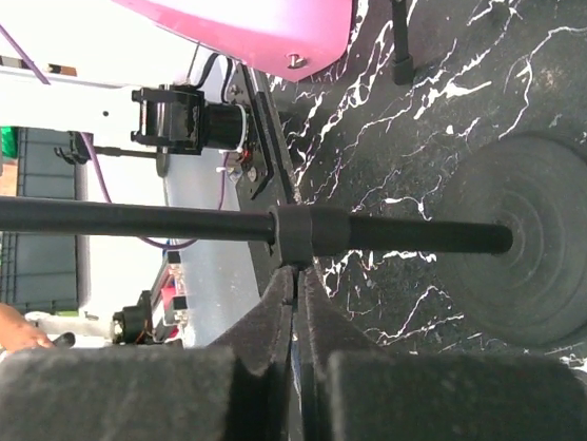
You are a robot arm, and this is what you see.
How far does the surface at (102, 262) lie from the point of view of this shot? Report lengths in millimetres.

2342mm

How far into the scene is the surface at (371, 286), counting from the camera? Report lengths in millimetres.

352mm

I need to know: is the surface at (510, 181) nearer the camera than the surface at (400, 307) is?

Yes

